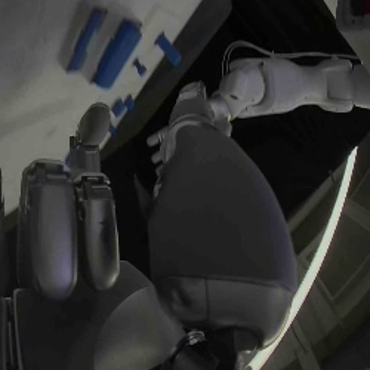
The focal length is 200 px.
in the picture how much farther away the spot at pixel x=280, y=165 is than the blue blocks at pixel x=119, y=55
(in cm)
105.2

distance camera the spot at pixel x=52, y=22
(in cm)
9.7

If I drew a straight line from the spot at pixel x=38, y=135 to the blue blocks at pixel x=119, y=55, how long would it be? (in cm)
11.6

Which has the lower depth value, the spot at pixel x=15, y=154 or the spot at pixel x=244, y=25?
spot at pixel x=15, y=154

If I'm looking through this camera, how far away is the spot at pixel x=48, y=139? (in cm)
20.1

